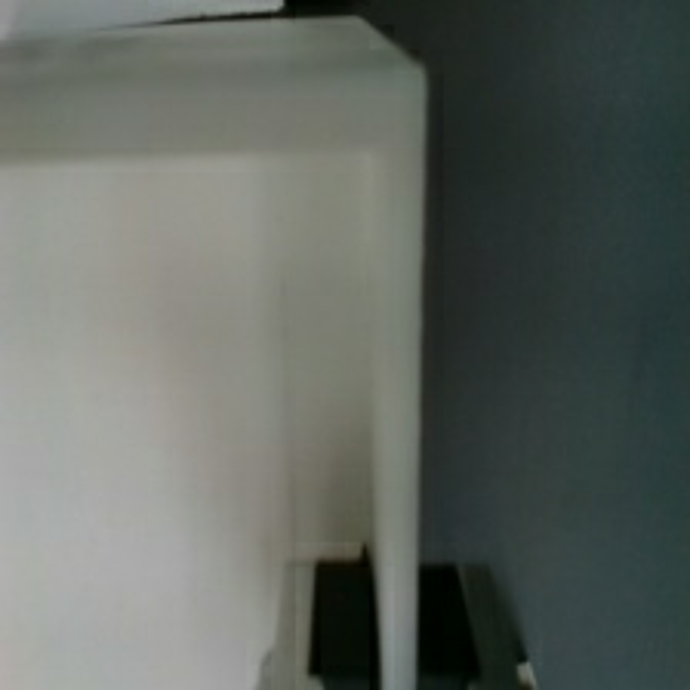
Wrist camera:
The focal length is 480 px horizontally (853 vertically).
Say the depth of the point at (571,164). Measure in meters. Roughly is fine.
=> approximately 0.17 meters
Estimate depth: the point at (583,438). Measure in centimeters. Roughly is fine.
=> approximately 20 centimeters
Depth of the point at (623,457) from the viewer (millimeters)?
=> approximately 199 millimeters
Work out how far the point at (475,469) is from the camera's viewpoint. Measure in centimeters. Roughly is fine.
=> approximately 20 centimeters
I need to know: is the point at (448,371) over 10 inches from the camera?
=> nope
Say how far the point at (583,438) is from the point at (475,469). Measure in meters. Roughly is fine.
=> approximately 0.04 meters
